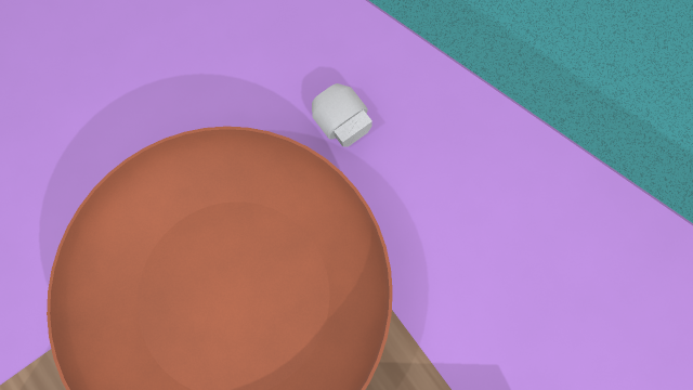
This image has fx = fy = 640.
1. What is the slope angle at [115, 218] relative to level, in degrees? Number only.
44
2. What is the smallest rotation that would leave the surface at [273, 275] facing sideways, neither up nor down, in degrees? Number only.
90
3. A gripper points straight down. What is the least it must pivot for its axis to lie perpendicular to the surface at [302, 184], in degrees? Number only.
38
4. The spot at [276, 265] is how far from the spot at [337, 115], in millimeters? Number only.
84
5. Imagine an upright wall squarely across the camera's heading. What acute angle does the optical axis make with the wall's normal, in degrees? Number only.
77
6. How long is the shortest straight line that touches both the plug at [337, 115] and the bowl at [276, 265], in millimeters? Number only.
23
